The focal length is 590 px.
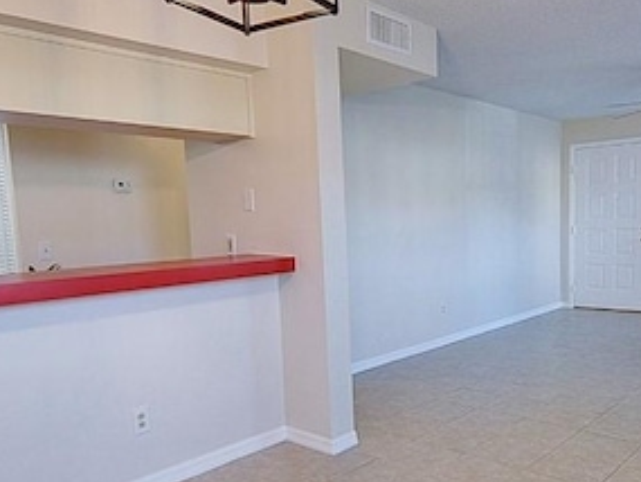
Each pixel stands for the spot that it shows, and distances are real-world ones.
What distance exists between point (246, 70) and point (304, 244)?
97cm

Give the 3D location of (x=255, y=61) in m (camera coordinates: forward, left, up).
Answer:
(3.16, 0.32, 0.90)

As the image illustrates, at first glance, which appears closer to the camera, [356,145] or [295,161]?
[295,161]

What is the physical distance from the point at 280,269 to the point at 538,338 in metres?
3.45

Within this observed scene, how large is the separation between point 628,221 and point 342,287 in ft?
16.5

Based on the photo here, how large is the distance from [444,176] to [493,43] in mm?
1705

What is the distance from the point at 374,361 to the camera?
4.81m

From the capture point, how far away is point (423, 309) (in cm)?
527

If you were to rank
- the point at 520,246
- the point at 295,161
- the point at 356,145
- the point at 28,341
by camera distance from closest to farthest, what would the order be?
the point at 28,341 < the point at 295,161 < the point at 356,145 < the point at 520,246

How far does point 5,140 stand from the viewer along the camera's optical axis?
396 cm

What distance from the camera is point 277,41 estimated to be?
3.16 meters

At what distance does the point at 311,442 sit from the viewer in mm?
3153

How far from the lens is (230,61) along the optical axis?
310 centimetres

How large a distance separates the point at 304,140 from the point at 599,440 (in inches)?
87.5

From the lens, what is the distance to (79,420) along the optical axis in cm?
253

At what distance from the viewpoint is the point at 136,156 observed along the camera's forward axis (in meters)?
4.64

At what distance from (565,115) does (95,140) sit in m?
5.18

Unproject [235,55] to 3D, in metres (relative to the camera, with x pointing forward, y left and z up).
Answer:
(3.09, 0.41, 0.91)

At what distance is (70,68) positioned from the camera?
8.79 feet

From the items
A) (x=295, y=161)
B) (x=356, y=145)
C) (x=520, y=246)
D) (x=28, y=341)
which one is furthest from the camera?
(x=520, y=246)

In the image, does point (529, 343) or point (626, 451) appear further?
point (529, 343)

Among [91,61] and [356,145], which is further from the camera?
[356,145]

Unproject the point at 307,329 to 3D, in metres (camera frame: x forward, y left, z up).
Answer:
(3.16, 0.06, -0.49)
